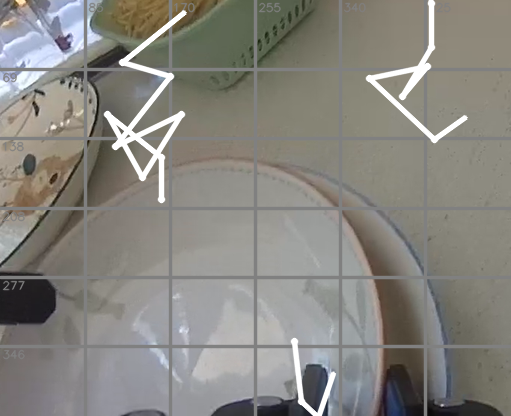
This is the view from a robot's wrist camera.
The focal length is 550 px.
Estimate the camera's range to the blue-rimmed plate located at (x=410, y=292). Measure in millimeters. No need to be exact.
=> 162
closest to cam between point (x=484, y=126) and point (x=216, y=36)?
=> point (x=484, y=126)
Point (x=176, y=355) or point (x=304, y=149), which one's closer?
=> point (x=176, y=355)
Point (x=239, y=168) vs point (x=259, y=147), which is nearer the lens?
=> point (x=239, y=168)
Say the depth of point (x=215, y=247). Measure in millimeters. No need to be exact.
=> 230
